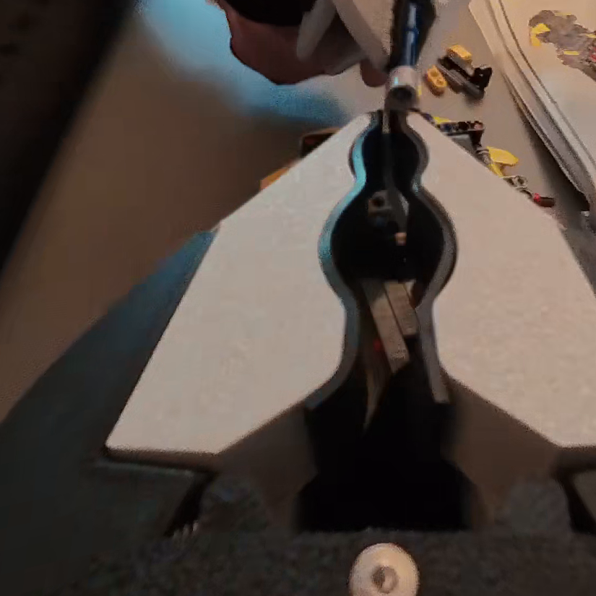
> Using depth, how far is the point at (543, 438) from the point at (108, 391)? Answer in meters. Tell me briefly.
0.05 m
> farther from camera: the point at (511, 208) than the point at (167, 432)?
yes
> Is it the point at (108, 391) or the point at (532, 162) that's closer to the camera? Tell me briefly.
The point at (108, 391).
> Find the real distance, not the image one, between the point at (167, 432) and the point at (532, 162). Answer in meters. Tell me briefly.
About 0.26 m.
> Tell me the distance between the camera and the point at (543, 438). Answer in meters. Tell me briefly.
Its depth is about 0.07 m.
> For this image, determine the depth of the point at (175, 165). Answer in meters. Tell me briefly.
0.26 m.
